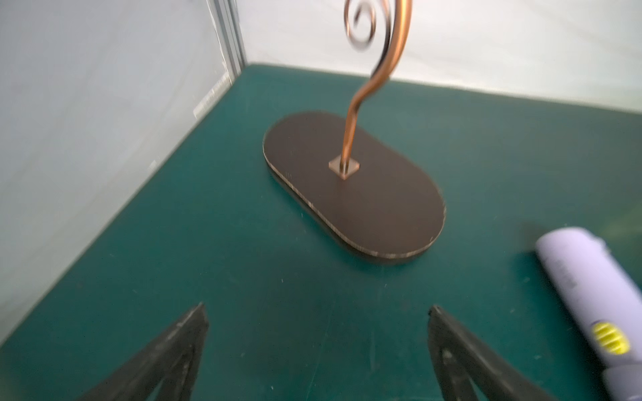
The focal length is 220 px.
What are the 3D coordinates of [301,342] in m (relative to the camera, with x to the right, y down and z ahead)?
(-0.012, 0.102, 0.165)

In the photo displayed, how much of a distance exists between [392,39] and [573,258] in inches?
8.07

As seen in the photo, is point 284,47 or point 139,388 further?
point 284,47

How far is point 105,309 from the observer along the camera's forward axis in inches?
7.03

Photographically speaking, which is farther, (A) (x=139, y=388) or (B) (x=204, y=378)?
(B) (x=204, y=378)

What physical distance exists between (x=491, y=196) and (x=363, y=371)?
0.691 ft

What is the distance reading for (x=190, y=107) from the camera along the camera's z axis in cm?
34.8

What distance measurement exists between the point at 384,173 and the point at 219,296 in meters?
0.187

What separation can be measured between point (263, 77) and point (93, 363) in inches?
15.05

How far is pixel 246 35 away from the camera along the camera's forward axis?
1.269 ft

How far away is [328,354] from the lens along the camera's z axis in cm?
16.0

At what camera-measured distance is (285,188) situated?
23.9cm

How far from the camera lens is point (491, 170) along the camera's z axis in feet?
0.866

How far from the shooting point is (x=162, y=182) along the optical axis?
0.255m

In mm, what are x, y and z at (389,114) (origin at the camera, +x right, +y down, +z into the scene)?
(104, -107, 326)

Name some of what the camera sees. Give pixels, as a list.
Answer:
- glass stand [354,184]

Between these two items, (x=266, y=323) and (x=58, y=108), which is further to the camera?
(x=58, y=108)

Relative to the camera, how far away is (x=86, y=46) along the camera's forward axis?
21.8 centimetres
